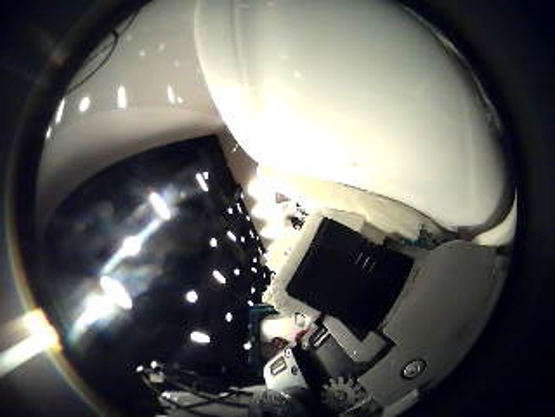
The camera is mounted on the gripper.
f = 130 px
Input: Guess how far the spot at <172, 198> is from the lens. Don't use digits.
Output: two hundred seventy-two centimetres
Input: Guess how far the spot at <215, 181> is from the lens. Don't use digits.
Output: four hundred fifty-six centimetres
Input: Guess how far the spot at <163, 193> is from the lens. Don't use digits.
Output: two hundred forty-nine centimetres
